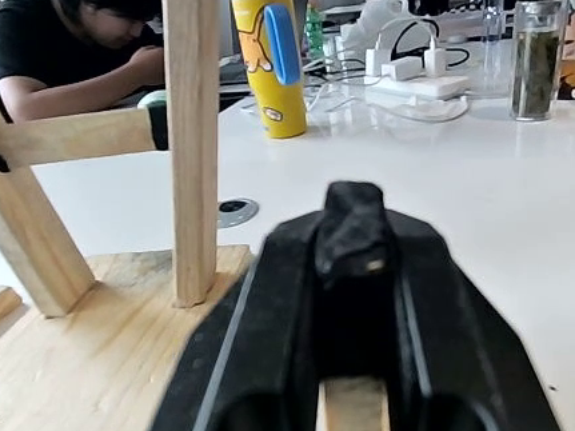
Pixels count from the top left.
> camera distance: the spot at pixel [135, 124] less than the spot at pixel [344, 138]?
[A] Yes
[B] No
A
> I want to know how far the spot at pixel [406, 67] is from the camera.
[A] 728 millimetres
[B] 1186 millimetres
A
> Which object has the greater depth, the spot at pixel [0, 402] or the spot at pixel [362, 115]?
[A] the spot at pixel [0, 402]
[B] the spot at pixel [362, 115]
B
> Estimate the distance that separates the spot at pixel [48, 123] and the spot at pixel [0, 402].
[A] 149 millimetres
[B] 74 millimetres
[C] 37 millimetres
A
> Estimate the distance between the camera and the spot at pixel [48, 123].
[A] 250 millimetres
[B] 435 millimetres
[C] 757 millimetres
A
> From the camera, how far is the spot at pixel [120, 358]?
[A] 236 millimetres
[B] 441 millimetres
A
